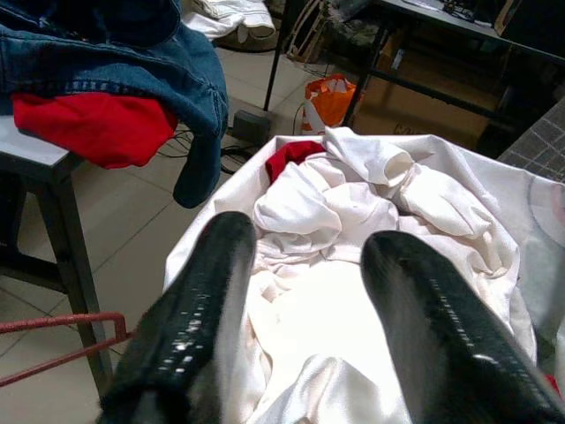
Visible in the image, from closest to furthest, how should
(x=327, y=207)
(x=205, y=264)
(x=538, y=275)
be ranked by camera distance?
(x=205, y=264) → (x=327, y=207) → (x=538, y=275)

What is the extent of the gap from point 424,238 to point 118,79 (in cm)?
27.6

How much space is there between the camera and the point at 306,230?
25.2cm

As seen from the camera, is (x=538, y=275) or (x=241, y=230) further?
(x=538, y=275)

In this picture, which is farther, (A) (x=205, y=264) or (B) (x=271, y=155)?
(B) (x=271, y=155)

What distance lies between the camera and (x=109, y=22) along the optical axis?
0.286 m

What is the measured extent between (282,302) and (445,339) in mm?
175

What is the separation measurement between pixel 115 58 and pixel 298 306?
0.247 metres

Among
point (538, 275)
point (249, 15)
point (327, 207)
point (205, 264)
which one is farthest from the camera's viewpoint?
point (249, 15)

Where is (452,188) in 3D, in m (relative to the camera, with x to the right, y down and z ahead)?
(0.143, -0.019, 0.298)

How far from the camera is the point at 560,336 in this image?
0.317m

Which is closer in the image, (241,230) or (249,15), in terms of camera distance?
(241,230)

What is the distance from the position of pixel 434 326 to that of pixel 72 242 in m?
0.430

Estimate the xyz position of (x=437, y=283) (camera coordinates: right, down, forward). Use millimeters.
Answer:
(31, 14, 70)

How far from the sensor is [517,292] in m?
0.329

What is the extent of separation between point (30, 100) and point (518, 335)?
1.427ft

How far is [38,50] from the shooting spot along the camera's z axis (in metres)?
0.252

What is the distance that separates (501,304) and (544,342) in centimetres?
11.9

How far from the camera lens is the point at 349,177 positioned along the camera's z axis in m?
0.290

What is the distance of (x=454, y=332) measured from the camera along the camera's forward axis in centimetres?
6.0

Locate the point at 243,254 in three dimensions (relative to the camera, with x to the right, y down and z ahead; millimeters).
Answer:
(-9, 10, 85)

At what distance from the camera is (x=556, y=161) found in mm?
416

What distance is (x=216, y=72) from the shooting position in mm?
419
